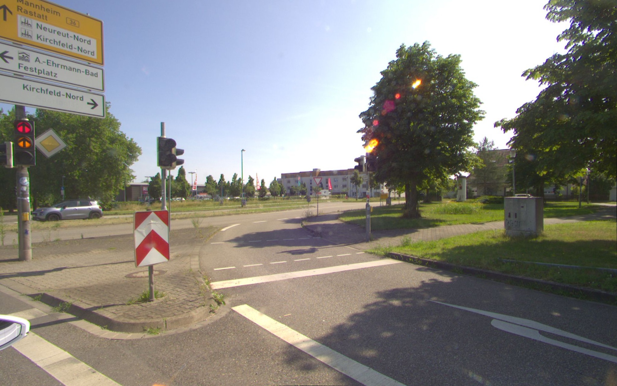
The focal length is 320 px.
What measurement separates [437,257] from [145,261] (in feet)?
24.3

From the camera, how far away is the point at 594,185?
167 feet

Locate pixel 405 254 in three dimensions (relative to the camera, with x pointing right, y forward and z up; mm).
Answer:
(2553, 8366, -1425)

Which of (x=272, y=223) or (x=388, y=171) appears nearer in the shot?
(x=388, y=171)

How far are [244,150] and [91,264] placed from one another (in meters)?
42.3

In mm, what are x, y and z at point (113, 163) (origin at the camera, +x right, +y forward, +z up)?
(-27138, 43818, 4776)

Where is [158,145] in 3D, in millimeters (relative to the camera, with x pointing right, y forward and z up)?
(-3913, 8232, 1337)

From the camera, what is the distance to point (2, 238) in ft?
42.6

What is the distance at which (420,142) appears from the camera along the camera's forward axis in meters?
17.1

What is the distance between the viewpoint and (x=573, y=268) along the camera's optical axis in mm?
5791

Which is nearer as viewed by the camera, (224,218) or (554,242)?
(554,242)

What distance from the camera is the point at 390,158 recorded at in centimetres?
1742

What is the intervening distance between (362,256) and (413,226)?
6.74m

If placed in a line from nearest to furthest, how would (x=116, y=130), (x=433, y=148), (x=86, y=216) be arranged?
(x=433, y=148) < (x=86, y=216) < (x=116, y=130)

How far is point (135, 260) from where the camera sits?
8.18m

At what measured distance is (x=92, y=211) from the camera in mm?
24074

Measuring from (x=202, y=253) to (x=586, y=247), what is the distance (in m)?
10.3

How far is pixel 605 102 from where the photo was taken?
8.52 meters

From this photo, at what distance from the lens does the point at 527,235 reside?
10242 millimetres

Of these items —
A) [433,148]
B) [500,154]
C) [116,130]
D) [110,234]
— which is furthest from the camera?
[500,154]

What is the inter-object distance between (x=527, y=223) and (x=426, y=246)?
421cm

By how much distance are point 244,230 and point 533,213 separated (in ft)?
40.3

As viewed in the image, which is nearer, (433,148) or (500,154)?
(433,148)
